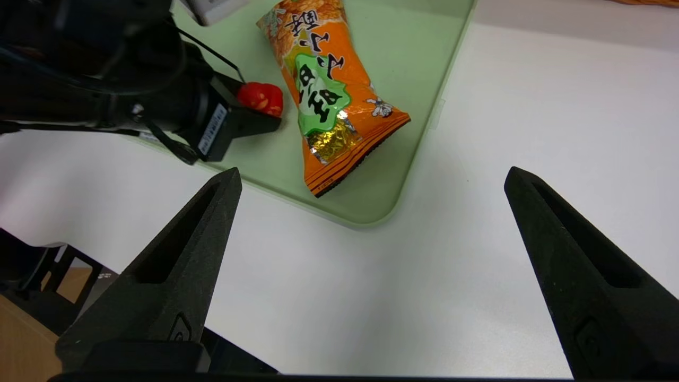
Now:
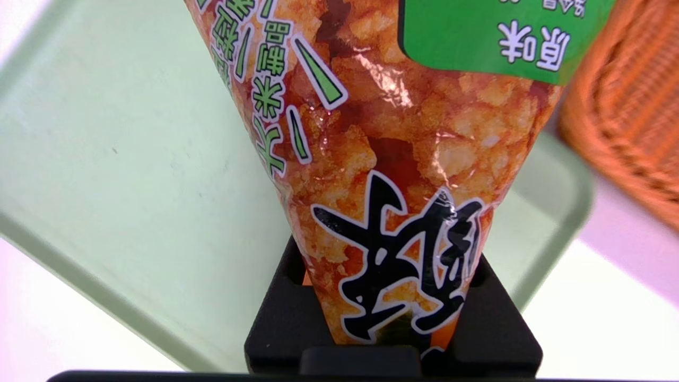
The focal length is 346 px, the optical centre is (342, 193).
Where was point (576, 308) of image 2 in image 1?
[497, 68]
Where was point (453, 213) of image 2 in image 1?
moved
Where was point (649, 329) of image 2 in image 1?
[560, 62]
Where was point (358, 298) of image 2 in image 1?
moved
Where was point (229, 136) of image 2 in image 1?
[246, 51]
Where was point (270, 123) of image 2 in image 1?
moved
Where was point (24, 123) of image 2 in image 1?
hidden
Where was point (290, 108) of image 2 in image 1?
moved
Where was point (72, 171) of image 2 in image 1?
hidden
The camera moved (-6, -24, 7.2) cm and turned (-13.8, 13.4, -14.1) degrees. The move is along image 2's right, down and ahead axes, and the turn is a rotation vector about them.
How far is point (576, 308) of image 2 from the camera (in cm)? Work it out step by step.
Match in image 1: (497, 68)
Lens distortion: small
Without the rotation = (497, 68) rotated by (13.8, -13.4, 14.1) degrees = (455, 15)
Shift in y = 15 - 308 = -293 px
Pixels from centre = 15 - 193 = -178 px
Depth = (focal length * move down - pixels from centre * move ahead) / shift = (346 * (-24) - (-178) * 7.2) / (-293) = (-8304 - (-1281.6)) / (-293) = -7022.4 / (-293) = 24.0 cm
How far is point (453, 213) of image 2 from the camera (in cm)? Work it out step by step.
Match in image 1: it moved, so can't triangulate
Estimated depth ~ 5.9 cm
